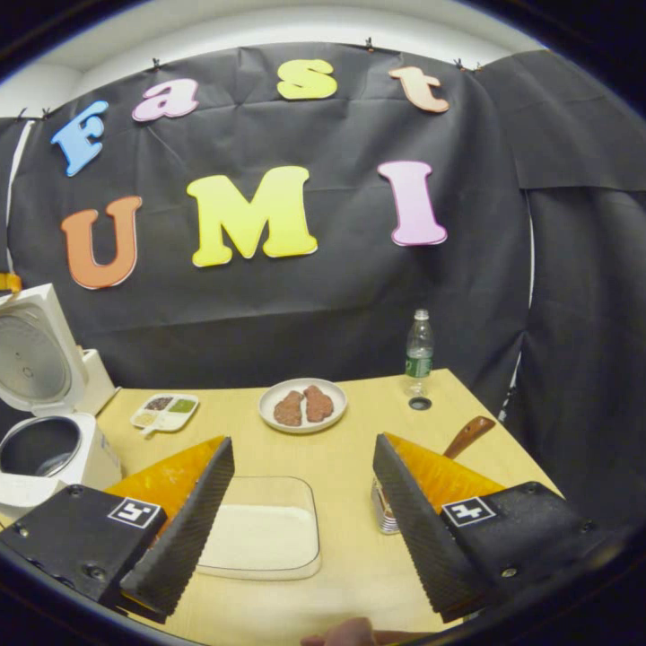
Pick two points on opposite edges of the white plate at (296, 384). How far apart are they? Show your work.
Actual size ≈ 20.6 cm
Edges: (258, 405), (346, 405)
Size in the image = 346 - 258 = 88 px
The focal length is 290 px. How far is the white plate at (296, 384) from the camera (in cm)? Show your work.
Distance from the camera = focal length · actual size / size in the image = 290 · 20.6 / 88 = 67.9 cm
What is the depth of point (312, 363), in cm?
86.6
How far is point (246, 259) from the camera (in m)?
0.78
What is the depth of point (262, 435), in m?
0.56
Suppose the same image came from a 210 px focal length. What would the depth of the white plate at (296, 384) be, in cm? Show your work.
Distance from the camera = focal length · actual size / size in the image = 210 · 20.6 / 88 = 49.2 cm
